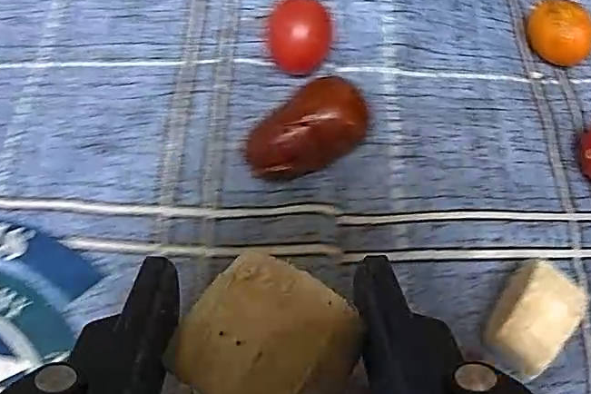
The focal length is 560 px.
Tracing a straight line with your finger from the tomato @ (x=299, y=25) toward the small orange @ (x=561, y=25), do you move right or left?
right
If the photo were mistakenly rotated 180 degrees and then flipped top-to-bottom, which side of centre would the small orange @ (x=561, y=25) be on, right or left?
left
